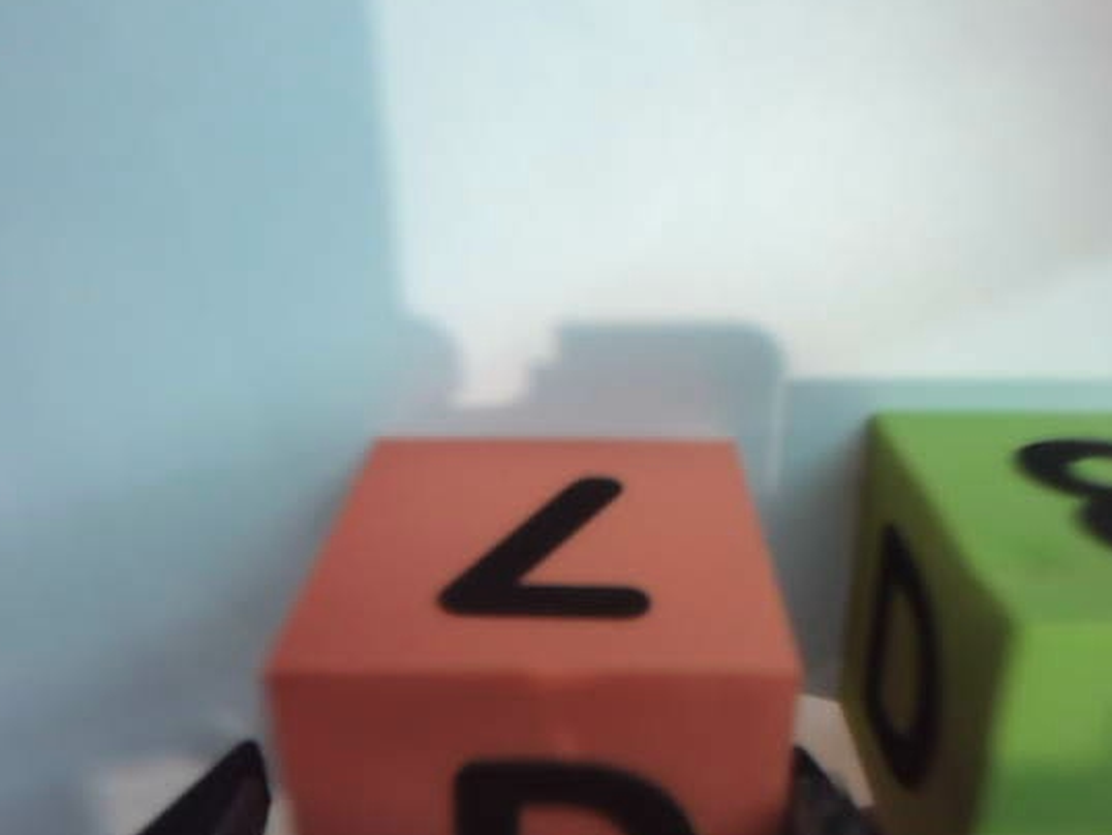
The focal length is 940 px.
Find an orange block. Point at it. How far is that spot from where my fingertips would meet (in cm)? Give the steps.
Where the fingertips would meet: pixel (521, 781), depth ≈ 9.5 cm
Orange block: pixel (534, 660), depth ≈ 8.4 cm
Forward = object depth - fingertip depth = 8.4 - 9.5 = -1.1 cm
Right of the fingertips ≈ 0.2 cm
Down from the fingertips ≈ -1.5 cm
Distance = sqrt(forward^2 + right^2 + down^2) = sqrt((-1.1)^2 + 0.2^2 + (-1.5)^2) = 1.9 cm
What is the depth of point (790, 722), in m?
0.087
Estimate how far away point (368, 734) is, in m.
0.085
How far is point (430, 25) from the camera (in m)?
0.108
